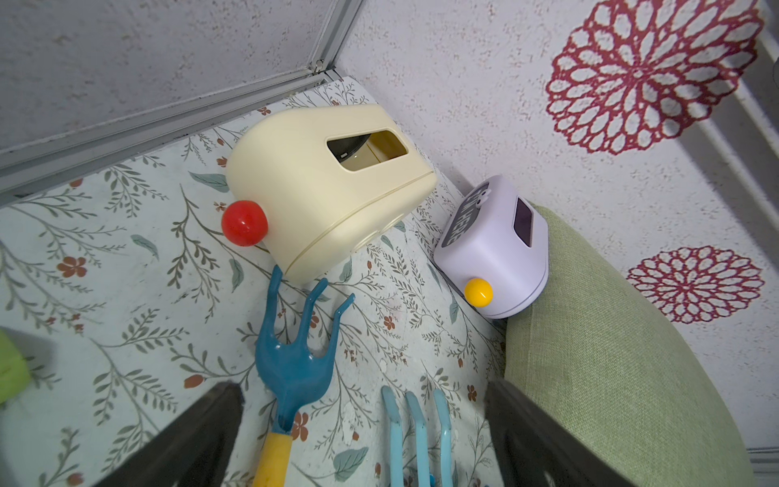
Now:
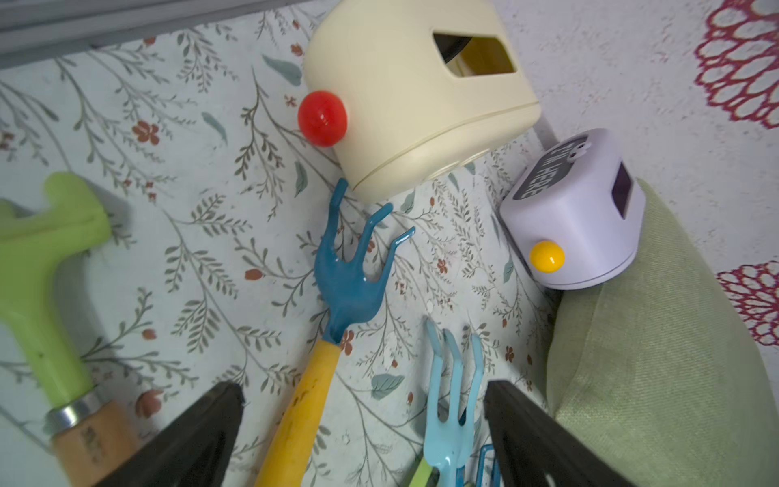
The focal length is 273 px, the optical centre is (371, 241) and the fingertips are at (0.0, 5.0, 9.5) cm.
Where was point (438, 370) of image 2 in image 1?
[398, 435]
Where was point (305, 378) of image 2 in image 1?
[257, 480]
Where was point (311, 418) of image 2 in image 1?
out of view
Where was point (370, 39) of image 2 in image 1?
[275, 155]
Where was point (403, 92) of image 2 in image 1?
[310, 190]
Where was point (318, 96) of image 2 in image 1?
[238, 206]
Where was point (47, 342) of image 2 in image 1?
out of view
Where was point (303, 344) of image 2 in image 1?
[254, 442]
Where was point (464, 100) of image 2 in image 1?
[363, 186]
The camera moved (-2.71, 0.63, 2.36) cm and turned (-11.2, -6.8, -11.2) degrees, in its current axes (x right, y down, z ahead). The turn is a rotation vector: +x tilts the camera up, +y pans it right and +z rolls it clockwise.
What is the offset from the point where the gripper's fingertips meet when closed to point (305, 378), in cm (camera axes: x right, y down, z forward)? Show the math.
Match in image 1: (257, 480)
Lens distortion: small
Corrected for the turn = (257, 480) rotated by (11.2, 6.8, 11.2) degrees = (273, 373)
Parallax in x = 273 - 305 = -32 px
Pixels from centre = 273 - 371 = -98 px
Depth = (focal length · move right - pixels from centre · move ahead) / parallax = (273 · (-2.71) - (-98) · 2.36) / (-32) = (-739.83 - (-231.28)) / (-32) = -508.55 / (-32) = 15.9 cm
Right of the camera ≈ -3.8 cm
Down from the camera ≈ 7.5 cm
From the fingertips = (right, down, depth) - fingertips = (-3.8, 7.5, 15.9) - (0.0, 5.0, 9.5) = (-3.8, 2.5, 6.4) cm
Would closing now pinch that exact spot? no
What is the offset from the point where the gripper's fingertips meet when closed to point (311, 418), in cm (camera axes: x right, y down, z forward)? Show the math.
Match in image 1: out of view, so can't triangulate
Depth by eye ≈ 15.4 cm
Right of the camera ≈ -3.3 cm
Down from the camera ≈ 9.4 cm
From the fingertips = (right, down, depth) - fingertips = (-3.3, 9.4, 15.4) - (0.0, 5.0, 9.5) = (-3.3, 4.4, 5.9) cm
Would closing now pinch that exact spot? no
